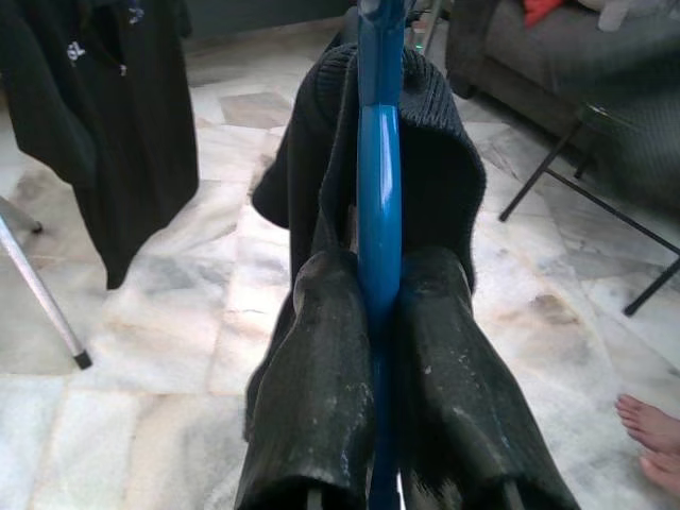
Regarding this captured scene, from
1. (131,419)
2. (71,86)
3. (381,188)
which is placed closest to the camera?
(381,188)

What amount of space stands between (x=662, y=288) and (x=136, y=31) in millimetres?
1401

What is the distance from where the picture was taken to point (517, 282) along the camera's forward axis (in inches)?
44.78

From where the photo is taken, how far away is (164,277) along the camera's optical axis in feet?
3.363

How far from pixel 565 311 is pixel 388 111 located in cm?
115.9

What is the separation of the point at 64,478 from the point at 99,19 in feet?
2.430

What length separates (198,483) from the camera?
75.1 cm

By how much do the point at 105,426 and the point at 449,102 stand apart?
0.901 metres

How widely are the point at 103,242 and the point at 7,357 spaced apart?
11.39 inches

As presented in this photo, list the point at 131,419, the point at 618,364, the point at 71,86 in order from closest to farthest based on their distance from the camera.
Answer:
the point at 71,86
the point at 131,419
the point at 618,364

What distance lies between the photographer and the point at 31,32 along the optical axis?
1.732 ft

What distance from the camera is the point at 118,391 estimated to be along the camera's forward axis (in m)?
0.837

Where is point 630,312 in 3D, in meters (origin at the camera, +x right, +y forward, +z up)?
(0.738, 1.105, -0.147)

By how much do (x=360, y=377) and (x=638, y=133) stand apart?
112.5cm

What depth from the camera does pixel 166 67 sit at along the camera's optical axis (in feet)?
2.673

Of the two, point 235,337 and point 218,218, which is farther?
point 218,218

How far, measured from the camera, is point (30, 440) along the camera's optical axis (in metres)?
0.767

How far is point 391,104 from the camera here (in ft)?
0.297

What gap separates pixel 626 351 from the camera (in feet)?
3.401

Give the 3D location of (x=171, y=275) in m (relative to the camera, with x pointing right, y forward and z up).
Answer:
(-0.413, 1.030, -0.047)

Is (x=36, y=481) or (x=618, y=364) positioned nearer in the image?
(x=36, y=481)

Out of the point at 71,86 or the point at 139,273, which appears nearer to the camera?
the point at 71,86

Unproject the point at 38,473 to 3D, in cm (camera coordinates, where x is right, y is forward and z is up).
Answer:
(-52.1, 73.5, -37.1)
